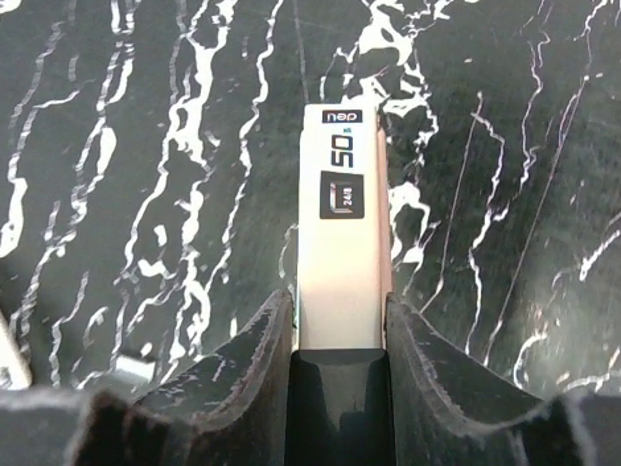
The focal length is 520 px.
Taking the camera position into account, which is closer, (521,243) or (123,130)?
(521,243)

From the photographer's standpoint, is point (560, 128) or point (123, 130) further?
point (123, 130)

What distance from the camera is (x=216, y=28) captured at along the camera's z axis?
294 mm

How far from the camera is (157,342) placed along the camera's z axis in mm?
307

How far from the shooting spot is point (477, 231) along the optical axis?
245mm

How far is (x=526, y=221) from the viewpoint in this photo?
237 millimetres

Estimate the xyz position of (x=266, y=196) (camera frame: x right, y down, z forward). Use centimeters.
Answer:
(-2.4, -2.0, 28.4)

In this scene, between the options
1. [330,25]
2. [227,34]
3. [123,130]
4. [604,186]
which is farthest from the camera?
[123,130]

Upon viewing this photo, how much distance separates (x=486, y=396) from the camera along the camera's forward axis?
7.4 centimetres

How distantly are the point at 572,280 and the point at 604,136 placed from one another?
0.067 metres

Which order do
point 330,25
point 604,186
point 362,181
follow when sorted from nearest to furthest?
point 362,181
point 604,186
point 330,25

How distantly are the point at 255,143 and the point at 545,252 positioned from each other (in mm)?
159

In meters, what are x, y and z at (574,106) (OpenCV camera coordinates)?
(0.121, -0.059, 0.230)

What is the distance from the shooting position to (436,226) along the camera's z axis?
0.252m

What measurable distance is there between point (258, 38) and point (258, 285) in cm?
13.4

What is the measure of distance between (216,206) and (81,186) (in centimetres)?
9.4

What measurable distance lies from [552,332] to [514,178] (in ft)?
0.244

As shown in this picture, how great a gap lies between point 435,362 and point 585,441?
61 mm

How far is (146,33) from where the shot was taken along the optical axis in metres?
0.310

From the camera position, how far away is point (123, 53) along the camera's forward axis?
12.41 inches

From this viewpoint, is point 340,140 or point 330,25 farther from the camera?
point 330,25

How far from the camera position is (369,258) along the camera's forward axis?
0.148m

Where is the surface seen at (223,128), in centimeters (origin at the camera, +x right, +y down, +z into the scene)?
(-4.8, -5.8, 29.2)
